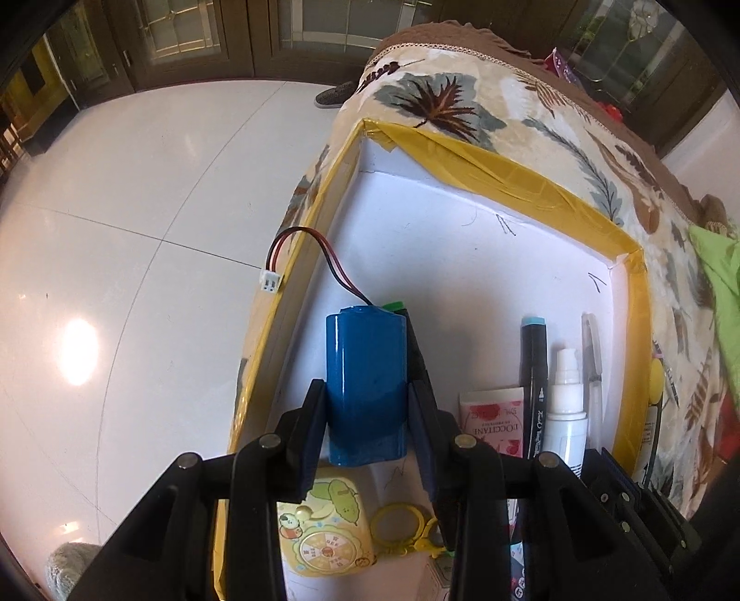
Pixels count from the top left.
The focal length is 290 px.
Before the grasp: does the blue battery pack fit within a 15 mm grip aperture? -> Nope.
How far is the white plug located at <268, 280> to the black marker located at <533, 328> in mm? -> 141 mm.
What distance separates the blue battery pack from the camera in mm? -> 113 mm.
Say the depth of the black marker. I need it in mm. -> 144 mm.
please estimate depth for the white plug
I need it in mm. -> 110 mm.
